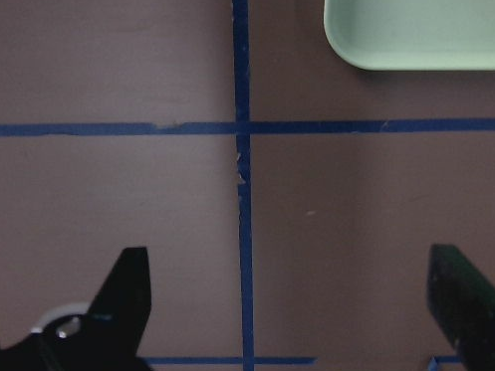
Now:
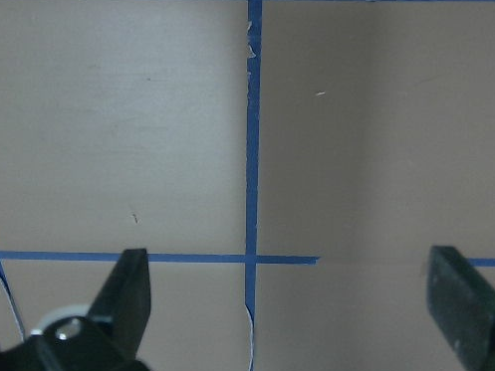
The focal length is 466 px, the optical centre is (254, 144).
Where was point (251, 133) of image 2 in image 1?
[244, 250]
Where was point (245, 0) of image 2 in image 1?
[233, 135]
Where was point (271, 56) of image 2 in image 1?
[260, 182]
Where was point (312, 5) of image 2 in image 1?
[298, 137]
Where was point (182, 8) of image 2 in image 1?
[173, 143]
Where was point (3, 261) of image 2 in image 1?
hidden
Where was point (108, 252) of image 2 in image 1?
hidden
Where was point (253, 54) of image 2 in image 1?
[243, 180]
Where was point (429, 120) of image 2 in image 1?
[418, 235]
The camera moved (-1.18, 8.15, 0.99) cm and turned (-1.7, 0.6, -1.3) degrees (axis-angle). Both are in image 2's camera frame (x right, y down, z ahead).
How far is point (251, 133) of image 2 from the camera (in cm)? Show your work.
In image 1: (244, 250)
Lens distortion: small
Without the rotation = (244, 250) rotated by (1.7, -0.6, 1.3) degrees = (237, 235)
Disparity in y = 235 - 133 = 102 px
Pixels from centre = 235 - 144 = 91 px
Depth = (focal length × move down - pixels from centre × move ahead) / disparity = (466 × 8.15 - 91 × 0.99) / 102 = (3797.9 - 90.09) / 102 = 3707.81 / 102 = 36.4 cm
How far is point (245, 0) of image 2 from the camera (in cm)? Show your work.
In image 1: (233, 135)
Lens distortion: small
Without the rotation = (233, 135) rotated by (1.7, -0.6, 1.3) degrees = (228, 121)
Disparity in y = 121 - 0 = 121 px
Pixels from centre = 121 - 144 = -23 px
Depth = (focal length × move down - pixels from centre × move ahead) / disparity = (466 × 8.15 - (-23) × 0.99) / 121 = (3797.9 - (-22.77)) / 121 = 3820.67 / 121 = 31.6 cm
